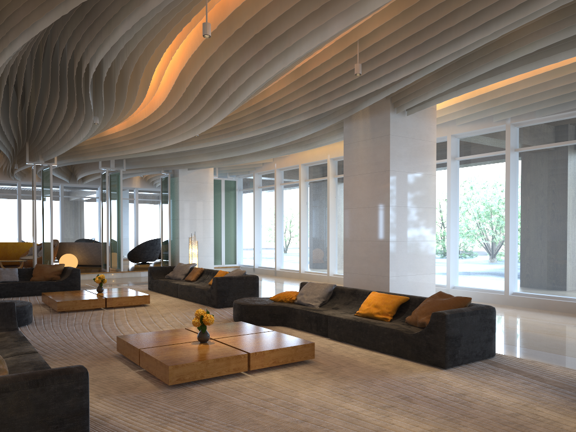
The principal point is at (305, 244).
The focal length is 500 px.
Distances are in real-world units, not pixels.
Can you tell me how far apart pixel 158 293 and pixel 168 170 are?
6.87 metres

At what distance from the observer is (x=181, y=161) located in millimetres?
15061

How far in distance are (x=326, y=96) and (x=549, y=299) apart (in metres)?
5.37

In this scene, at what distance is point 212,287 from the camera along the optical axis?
30.2ft

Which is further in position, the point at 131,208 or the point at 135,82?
the point at 131,208

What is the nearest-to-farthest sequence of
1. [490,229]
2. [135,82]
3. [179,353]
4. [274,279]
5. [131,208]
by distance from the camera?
[179,353], [135,82], [490,229], [274,279], [131,208]

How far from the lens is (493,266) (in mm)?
10141

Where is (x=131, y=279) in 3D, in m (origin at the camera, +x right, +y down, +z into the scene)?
(-5.32, 1.06, 15.27)

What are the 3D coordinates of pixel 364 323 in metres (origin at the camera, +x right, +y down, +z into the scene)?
(0.71, 0.94, 5.93)

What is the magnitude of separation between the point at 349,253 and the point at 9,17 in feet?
21.1

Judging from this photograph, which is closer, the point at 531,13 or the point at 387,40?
the point at 531,13

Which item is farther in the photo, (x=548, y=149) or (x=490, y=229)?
(x=490, y=229)

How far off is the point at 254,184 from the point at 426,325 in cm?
1252

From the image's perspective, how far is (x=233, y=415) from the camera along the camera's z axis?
3752 millimetres

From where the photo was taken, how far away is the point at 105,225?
51.6ft

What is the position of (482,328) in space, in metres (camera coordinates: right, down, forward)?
(1.90, 0.90, 5.34)

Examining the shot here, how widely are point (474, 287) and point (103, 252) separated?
37.8 ft

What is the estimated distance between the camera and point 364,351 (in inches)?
229

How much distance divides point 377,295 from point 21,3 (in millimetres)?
5157

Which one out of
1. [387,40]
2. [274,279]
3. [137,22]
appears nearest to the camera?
[137,22]

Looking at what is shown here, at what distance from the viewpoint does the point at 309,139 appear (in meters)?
12.1

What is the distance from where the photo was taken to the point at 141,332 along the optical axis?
22.8 feet

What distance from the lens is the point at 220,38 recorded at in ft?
21.3
